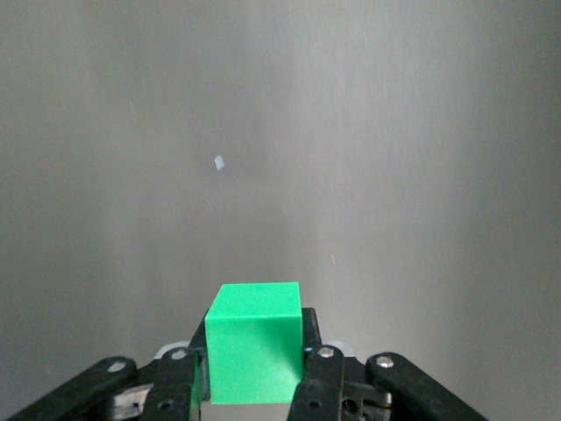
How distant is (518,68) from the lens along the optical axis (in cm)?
23.7

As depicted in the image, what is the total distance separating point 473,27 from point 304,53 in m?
0.118

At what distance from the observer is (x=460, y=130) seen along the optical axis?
24.5 cm

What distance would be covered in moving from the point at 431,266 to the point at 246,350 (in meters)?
0.194

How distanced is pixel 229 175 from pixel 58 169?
13.1cm

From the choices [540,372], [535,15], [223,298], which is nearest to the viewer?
[223,298]

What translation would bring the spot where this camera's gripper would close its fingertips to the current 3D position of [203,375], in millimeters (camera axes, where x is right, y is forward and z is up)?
(-19, -39, 2)

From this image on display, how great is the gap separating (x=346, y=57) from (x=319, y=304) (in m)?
0.187

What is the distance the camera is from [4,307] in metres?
0.279

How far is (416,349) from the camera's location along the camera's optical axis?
0.278 meters

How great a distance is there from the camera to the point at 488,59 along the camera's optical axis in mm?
236

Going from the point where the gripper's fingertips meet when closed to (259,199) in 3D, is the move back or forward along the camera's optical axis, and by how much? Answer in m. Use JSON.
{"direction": "forward", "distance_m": 0.094}

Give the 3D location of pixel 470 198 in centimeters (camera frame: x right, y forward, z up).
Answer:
(14.1, 25.4, 1.2)

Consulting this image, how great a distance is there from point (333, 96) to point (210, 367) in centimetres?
19.5

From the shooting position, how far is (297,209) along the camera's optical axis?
25.9 centimetres

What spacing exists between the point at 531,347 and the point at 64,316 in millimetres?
386

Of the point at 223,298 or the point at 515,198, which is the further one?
the point at 515,198

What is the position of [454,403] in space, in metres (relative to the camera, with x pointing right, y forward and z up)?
(0.046, 0.090, -0.051)

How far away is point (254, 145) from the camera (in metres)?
0.251

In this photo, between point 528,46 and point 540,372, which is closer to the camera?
point 528,46

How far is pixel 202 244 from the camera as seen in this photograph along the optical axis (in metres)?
0.266

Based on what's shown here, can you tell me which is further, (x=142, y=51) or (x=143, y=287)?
(x=143, y=287)

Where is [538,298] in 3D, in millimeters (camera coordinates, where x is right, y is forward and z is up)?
(203, 267, -67)

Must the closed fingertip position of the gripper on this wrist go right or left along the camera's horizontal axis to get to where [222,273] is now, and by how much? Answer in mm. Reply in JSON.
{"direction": "left", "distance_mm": 38}

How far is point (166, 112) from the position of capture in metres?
0.248

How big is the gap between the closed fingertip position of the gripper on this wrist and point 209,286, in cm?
11.8

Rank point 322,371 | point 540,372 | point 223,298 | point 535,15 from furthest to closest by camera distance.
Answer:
1. point 540,372
2. point 535,15
3. point 223,298
4. point 322,371
